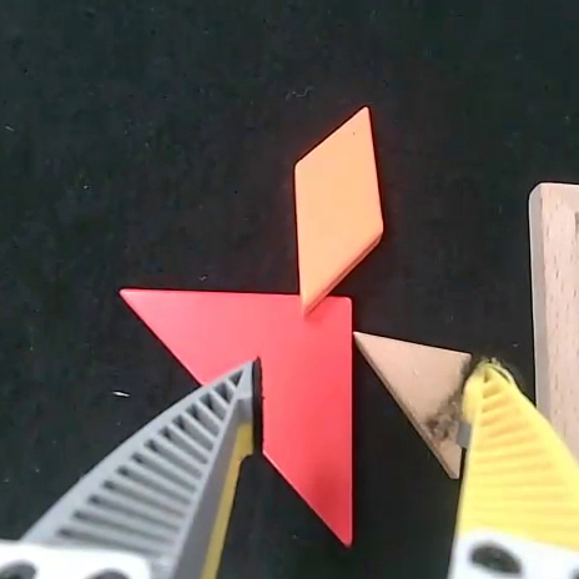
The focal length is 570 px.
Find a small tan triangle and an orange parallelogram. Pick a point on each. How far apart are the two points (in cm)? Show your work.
Small tan triangle: at (416, 373), depth: about 16.6 cm
Orange parallelogram: at (338, 206), depth: about 17.6 cm
Gap in the image plane: about 5.5 cm
Depth gap = 17.6 - 16.6 = 1.0 cm
Total distance = sqrt(gap in the image plane^2 + depth gap^2) = sqrt(5.5^2 + 1.0^2) = 5.6 cm
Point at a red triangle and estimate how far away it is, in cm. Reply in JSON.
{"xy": [277, 350], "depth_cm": 16.7}
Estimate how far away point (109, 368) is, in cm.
16.7
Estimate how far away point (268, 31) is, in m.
0.20
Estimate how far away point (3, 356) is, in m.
0.17
